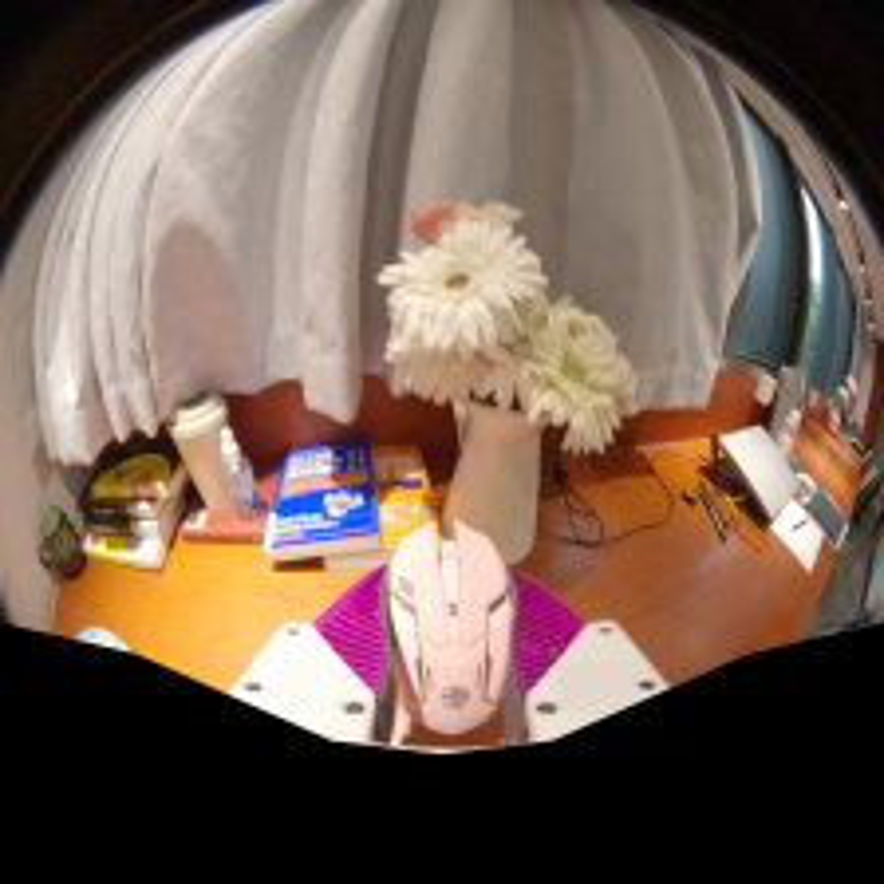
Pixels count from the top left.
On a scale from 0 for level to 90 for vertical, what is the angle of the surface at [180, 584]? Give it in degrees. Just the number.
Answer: 0
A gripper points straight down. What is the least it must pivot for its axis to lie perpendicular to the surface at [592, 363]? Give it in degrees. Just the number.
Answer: 59
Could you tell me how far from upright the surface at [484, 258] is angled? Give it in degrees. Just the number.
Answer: 36
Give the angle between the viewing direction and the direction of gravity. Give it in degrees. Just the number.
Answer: 57
